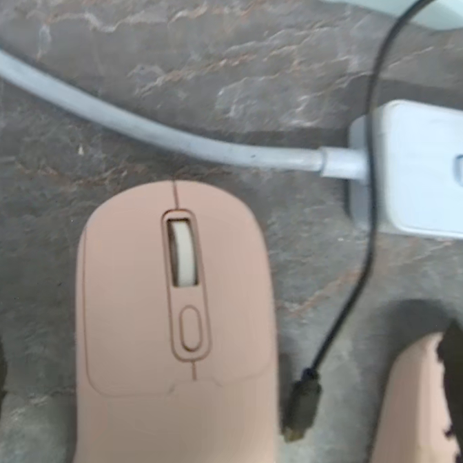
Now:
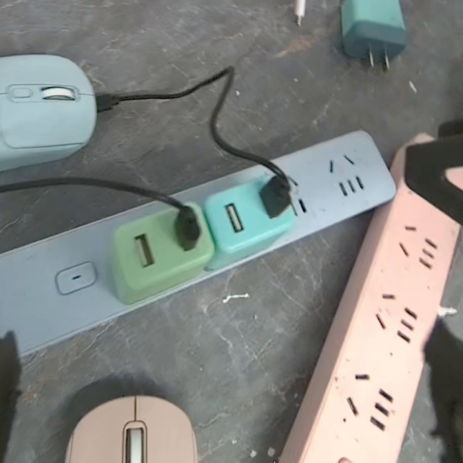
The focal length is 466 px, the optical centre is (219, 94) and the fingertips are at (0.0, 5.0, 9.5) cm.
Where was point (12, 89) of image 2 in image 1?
out of view
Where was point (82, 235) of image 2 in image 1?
out of view
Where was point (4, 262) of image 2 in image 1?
[406, 112]
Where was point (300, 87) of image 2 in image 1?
out of view
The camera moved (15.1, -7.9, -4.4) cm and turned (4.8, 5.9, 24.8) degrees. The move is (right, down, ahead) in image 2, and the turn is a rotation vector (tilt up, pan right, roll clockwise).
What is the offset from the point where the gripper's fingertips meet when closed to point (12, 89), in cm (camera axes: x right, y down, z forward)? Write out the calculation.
Match in image 1: out of view, so can't triangulate
Estimated depth ≈ 24.8 cm
Right of the camera = (x − centre x) × depth ÷ focal length = (12 − 219) × 24.8 ÷ 466 = -11.0 cm
Down from the camera = (y − centre y) × depth ÷ focal length = (89 − 94) × 24.8 ÷ 466 = -0.3 cm
From the fingertips = (right, down, depth) − fingertips = (-11.0, -0.3, 24.8) − (0.0, 5.0, 9.5) = (-11.0, -5.3, 15.3) cm
Between the fingers? no
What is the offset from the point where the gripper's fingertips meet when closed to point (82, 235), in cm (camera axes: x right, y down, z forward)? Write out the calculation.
Match in image 1: out of view, so can't triangulate
Estimated depth ≈ 23.2 cm
Right of the camera ≈ -6.8 cm
Down from the camera ≈ 6.6 cm
From the fingertips = (right, down, depth) − fingertips = (-6.8, 6.6, 23.2) − (0.0, 5.0, 9.5) = (-6.8, 1.6, 13.7) cm
Between the fingers? no
